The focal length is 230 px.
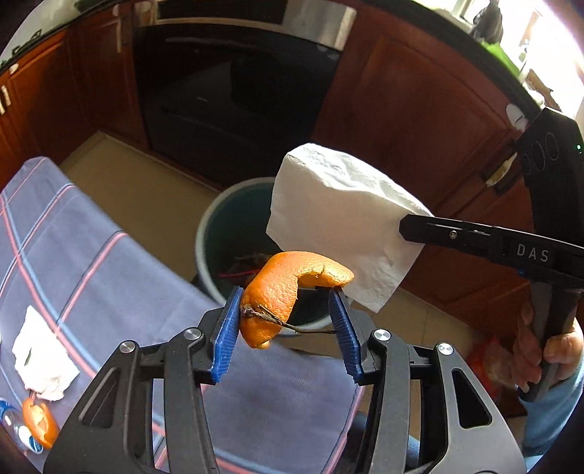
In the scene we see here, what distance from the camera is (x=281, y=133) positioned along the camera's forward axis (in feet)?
1.500

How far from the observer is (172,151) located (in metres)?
0.679

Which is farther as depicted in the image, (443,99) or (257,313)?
(443,99)

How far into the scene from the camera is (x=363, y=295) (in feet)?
0.566

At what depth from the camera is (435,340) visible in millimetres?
666

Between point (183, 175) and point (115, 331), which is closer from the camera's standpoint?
point (115, 331)

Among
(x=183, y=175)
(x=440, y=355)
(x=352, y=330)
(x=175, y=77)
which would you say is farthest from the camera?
(x=183, y=175)

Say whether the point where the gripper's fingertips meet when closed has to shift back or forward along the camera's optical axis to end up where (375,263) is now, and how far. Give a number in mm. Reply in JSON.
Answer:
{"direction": "forward", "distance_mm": 33}

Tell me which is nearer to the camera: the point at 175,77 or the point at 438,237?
the point at 438,237

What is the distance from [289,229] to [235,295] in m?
0.095

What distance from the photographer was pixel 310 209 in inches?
6.84

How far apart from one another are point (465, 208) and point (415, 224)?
38.3 centimetres

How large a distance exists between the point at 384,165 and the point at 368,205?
12.40 inches

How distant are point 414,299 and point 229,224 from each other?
744 mm

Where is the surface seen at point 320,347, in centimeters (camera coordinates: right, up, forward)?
(10.2, -33.6, 62.2)

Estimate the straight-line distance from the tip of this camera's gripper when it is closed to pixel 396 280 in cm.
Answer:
9.0

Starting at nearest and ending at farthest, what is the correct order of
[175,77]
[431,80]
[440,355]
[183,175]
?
[440,355]
[431,80]
[175,77]
[183,175]

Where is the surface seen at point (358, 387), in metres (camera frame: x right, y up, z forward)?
(0.070, -0.147, 0.176)

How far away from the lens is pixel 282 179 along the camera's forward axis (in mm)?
181

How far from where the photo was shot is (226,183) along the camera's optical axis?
2.289 ft

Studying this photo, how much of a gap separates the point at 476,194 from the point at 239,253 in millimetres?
508

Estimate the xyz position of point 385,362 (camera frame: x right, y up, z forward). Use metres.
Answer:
(0.033, -0.042, 0.062)

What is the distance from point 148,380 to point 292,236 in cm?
15.5

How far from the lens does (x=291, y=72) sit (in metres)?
0.335

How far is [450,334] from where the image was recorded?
689 mm

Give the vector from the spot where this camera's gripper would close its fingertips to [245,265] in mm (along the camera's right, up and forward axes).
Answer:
(-79, -20, 299)

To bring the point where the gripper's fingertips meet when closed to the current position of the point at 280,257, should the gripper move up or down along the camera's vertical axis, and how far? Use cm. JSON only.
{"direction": "up", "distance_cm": 2.4}
